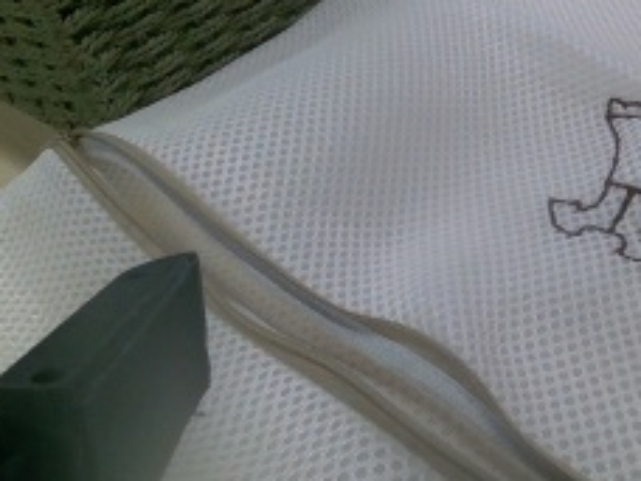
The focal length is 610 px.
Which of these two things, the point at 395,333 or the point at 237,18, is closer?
the point at 395,333

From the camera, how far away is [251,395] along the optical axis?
0.169 metres

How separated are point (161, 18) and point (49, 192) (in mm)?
88

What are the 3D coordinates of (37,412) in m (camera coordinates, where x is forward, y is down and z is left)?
(0.067, 0.018, 0.029)

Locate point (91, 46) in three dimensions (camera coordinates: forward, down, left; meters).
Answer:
(0.248, -0.075, 0.087)

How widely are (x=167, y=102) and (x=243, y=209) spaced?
8.8 cm

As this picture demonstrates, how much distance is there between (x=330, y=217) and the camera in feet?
0.668

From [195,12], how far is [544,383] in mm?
213

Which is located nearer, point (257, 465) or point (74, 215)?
point (257, 465)

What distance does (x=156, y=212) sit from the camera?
211mm

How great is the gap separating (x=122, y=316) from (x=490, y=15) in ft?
0.765

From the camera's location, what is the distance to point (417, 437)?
0.150 metres

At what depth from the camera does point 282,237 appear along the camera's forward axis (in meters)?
0.197

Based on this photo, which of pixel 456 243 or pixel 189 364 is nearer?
pixel 189 364

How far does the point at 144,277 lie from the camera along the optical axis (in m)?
0.093

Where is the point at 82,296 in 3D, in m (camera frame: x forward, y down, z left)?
(0.208, 0.018, 0.076)

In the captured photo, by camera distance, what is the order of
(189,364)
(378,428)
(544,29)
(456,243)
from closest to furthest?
(189,364) → (378,428) → (456,243) → (544,29)

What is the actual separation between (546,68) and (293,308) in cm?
14.6

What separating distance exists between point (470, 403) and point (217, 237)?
9.5 cm

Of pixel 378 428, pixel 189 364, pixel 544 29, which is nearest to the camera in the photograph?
pixel 189 364

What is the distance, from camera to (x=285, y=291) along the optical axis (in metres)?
0.188

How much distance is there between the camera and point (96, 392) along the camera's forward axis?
0.225ft

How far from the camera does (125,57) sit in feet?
0.851
